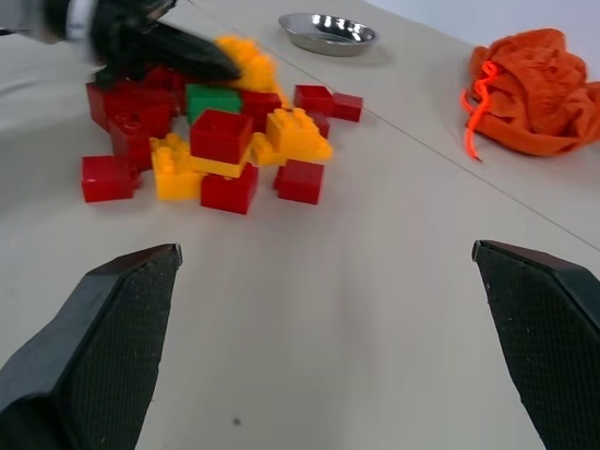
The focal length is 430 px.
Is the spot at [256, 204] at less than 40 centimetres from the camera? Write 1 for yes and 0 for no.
1

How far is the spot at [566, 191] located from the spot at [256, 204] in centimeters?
26.7

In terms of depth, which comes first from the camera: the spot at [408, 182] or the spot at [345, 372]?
spot at [345, 372]

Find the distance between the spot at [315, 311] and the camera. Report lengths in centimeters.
22.6

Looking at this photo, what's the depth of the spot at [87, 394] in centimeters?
6.0

